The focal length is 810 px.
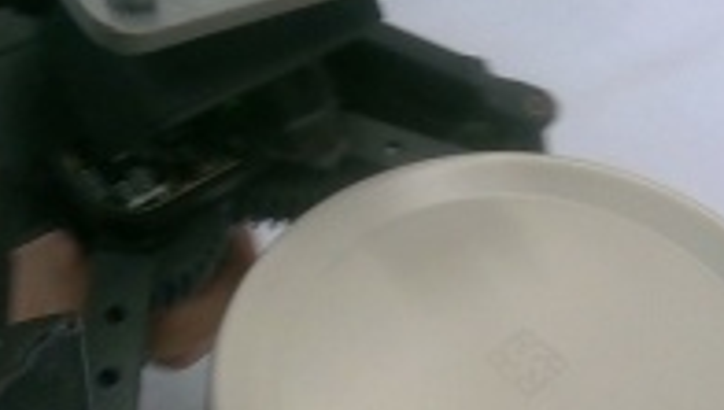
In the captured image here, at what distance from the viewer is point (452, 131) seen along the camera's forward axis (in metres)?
0.170

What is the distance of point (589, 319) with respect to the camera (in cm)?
8.9

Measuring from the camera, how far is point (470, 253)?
0.314ft

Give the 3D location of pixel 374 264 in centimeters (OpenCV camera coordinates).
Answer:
(0.2, 0.7, 9.4)

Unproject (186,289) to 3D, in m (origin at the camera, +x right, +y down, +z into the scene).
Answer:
(-0.029, 0.015, 0.138)

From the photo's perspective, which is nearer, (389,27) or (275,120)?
(275,120)

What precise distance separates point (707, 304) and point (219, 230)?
0.272 ft

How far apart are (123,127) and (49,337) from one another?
46mm

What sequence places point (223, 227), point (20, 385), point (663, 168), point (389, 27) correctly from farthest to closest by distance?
point (663, 168), point (389, 27), point (223, 227), point (20, 385)

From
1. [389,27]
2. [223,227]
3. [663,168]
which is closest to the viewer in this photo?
[223,227]

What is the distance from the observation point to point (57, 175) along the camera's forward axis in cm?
13.3

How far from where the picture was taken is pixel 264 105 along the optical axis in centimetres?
14.1

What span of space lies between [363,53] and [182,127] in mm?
43

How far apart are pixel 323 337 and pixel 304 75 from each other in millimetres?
69

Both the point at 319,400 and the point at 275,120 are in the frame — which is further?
the point at 275,120

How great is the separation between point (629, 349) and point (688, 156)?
1.065 feet

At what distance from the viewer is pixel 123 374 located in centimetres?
12.2

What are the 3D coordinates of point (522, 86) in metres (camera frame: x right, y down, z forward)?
(0.035, -0.025, 0.173)

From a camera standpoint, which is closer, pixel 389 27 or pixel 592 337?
pixel 592 337

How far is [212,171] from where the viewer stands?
0.445 ft

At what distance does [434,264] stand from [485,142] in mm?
81

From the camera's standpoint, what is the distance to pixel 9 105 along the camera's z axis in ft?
0.428

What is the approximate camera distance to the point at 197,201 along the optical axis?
13.6 cm
